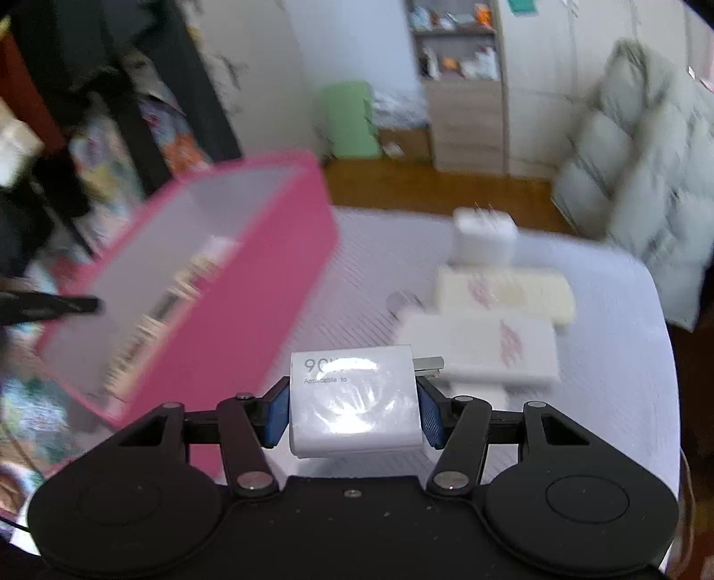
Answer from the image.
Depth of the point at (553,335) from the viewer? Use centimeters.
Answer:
I'd estimate 21.8 centimeters.
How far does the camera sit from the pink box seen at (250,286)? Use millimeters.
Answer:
243 millimeters, roughly.
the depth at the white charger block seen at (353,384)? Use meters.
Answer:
Looks like 0.126 meters.
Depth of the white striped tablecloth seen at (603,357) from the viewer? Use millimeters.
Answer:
Estimated at 215 millimeters.
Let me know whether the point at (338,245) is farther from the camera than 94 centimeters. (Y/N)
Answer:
N
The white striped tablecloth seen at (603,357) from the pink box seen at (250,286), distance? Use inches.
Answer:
Best guess: 11.4 inches.
